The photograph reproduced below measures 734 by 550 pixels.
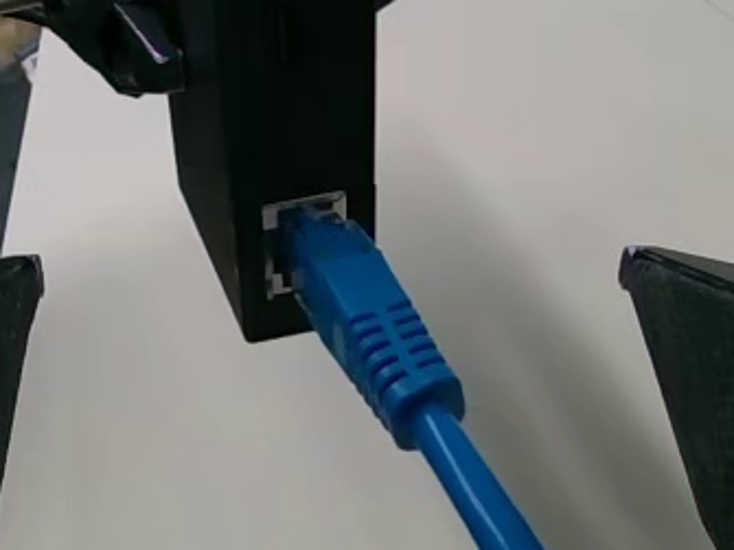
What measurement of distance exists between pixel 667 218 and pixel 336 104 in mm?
240

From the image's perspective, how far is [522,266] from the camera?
33.5 cm

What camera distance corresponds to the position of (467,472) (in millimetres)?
92

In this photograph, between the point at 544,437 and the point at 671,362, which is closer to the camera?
the point at 671,362

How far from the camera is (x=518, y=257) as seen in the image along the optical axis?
1.114 feet

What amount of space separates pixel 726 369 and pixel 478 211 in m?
0.28

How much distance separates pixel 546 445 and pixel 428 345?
184 mm

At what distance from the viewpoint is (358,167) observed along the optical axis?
0.13 meters

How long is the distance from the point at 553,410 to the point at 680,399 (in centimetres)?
19.2

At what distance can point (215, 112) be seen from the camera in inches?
4.72

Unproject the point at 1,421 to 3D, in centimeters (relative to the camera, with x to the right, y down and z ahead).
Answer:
(-3.8, 1.5, 8.5)

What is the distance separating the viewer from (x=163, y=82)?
4.97 inches

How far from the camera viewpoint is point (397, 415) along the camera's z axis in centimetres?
9.8

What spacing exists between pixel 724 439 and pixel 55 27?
0.386 ft

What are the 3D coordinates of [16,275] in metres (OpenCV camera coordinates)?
(-0.040, 0.000, 0.094)

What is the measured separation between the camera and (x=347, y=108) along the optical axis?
12.5cm

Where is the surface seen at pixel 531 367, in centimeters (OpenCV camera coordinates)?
(5.4, 3.0, 30.0)

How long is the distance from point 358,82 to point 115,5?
39 mm

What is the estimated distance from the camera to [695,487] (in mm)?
95
